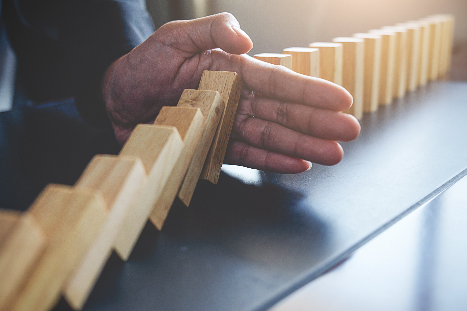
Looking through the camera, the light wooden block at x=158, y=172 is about 0.232m away.
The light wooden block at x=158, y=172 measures 0.028m across.
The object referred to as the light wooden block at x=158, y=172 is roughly 0.072m long.
